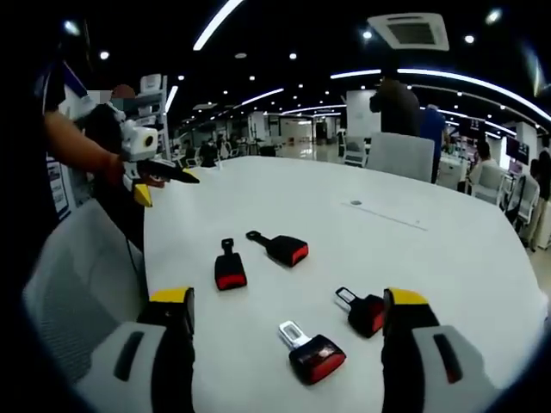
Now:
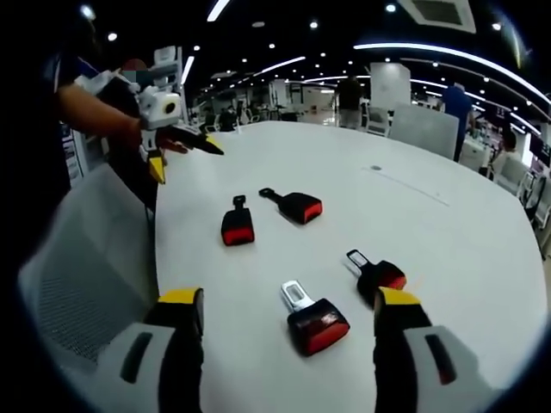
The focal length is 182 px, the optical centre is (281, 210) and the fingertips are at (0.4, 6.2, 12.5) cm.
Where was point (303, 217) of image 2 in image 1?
[291, 260]
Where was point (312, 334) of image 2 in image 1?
[314, 365]
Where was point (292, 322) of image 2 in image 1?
[294, 358]
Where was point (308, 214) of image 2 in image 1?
[296, 257]
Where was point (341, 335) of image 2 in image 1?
[339, 363]
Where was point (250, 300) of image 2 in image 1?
[251, 341]
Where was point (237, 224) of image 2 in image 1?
[229, 270]
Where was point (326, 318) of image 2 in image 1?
[324, 351]
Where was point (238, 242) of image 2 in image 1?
[231, 286]
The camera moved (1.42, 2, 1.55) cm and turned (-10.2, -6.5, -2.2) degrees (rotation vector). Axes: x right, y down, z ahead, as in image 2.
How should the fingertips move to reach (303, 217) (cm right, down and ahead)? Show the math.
Match in image 1: (291, 260)
Lens distortion: too large to triangulate
Estimated depth ≈ 29.2 cm
Right of the camera = (x − centre x) × depth / focal length = (303 − 281) × 29.2 / 182 = 3.5 cm
Down from the camera = (y − centre y) × depth / focal length = (217 − 210) × 29.2 / 182 = 1.1 cm
Offset = (right, down, depth) − fingertips = (3.5, 1.1, 29.2) − (0.4, 6.2, 12.5) = (3.1, -5.1, 16.7) cm
Would closing now pinch that exact spot? no
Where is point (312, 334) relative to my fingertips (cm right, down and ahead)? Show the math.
Match in image 1: (314, 365)
Lens distortion: noticeable, but triangulation still works here
Corrected for the turn = (314, 365) rotated by (10.2, 6.5, 2.2) degrees = (326, 320)
Shift in x = 326 − 312 = 14 px
Pixels from centre = 326 − 281 = 45 px
Depth = (focal length × move right − pixels from centre × move ahead) / shift = (182 × 1.42 − 45 × 1.55) / 14 = (258.44 − 69.75) / 14 = 188.69 / 14 = 13.5 cm
Right of the camera ≈ 2.8 cm
Down from the camera ≈ 11.2 cm
Offset = (right, down, depth) − fingertips = (2.8, 11.2, 13.5) − (0.4, 6.2, 12.5) = (2.4, 5.0, 1.0) cm
Would closing now pinch that exact spot? no
